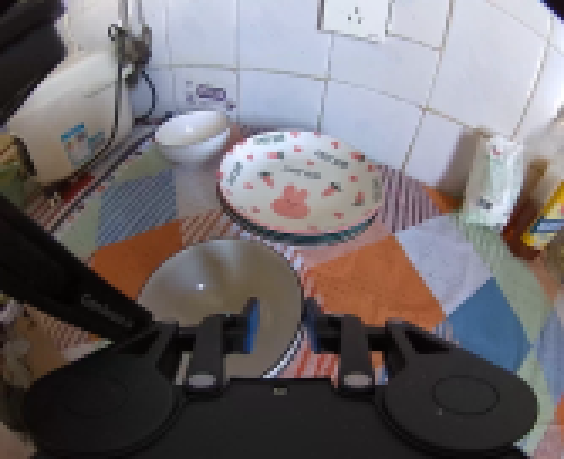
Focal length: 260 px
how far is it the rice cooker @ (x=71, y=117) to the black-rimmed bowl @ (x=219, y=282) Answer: 15.1 inches
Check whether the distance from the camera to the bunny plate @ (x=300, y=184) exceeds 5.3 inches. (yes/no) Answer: Yes
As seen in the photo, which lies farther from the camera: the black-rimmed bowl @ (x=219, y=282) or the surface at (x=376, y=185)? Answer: The surface at (x=376, y=185)
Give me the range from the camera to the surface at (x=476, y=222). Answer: 12.9 inches
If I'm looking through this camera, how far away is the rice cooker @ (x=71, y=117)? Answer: 11.2 inches
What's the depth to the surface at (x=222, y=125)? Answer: 14.5 inches
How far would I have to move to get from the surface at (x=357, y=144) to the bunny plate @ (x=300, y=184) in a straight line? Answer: 5.8 inches
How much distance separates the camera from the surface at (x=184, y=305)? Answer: 6.9 inches
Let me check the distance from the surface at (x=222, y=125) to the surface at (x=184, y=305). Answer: 11.7 inches
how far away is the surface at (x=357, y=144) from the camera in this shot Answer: 15.4 inches
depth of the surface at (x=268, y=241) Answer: 11.6 inches
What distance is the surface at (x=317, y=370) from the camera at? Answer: 8.3 inches
